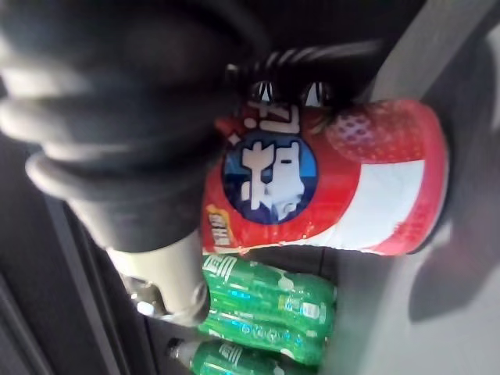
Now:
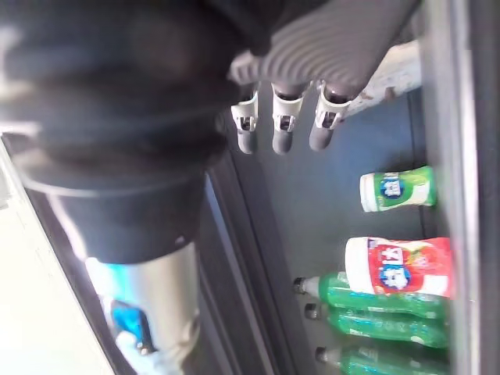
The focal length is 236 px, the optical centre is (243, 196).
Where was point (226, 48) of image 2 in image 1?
on the gripper
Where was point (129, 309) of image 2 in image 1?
moved
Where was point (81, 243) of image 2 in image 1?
on the gripper
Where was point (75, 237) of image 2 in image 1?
on the gripper
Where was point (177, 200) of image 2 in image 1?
on the gripper
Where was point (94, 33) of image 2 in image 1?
on the gripper
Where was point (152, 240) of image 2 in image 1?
on the gripper
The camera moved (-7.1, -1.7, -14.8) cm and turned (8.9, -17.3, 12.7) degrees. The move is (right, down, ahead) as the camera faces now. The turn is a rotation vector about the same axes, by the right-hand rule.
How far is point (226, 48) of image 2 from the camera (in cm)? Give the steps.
Match in image 1: it moves with the camera, so can't triangulate
Estimated depth ≈ 5.3 cm
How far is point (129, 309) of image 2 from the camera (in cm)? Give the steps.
Match in image 1: it moved, so can't triangulate
Estimated depth ≈ 7.0 cm
